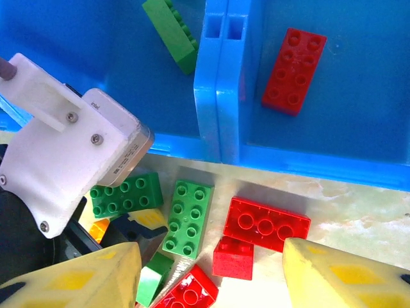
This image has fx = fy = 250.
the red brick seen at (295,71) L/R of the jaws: right
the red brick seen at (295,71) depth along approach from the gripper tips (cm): 14.0
